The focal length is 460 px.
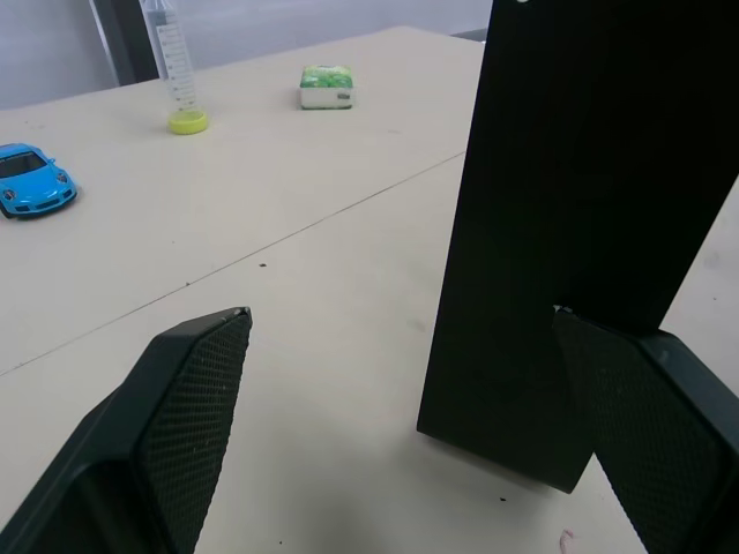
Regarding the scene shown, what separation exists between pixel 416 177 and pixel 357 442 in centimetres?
22.3

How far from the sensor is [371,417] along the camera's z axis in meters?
0.18

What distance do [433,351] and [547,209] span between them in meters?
0.06

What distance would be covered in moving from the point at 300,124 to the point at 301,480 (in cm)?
35.0

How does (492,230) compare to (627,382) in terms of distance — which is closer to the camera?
(627,382)

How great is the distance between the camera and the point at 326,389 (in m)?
0.19

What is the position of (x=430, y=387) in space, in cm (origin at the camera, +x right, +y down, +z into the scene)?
(2.0, 3.5, 14.4)

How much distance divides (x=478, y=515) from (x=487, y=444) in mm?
25

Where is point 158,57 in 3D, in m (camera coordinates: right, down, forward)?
(-0.180, -0.189, 0.384)

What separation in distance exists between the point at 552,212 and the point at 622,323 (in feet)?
0.09

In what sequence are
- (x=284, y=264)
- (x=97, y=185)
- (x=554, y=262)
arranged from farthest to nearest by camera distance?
(x=97, y=185), (x=284, y=264), (x=554, y=262)

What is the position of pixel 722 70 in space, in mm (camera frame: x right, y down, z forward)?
(57, -33, 72)

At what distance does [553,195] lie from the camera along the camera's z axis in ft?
0.30

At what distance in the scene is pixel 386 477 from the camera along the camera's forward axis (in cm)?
15.9

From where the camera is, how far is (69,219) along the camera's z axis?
0.983 ft

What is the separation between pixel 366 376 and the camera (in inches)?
7.64

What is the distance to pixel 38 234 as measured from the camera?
0.29 m

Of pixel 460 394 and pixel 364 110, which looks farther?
pixel 364 110

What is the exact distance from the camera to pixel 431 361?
13.7 centimetres

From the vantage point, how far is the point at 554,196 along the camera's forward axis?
92 mm

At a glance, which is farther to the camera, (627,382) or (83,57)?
(83,57)

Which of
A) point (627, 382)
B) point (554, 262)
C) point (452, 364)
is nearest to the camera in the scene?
point (627, 382)

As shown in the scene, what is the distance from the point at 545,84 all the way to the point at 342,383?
0.14m
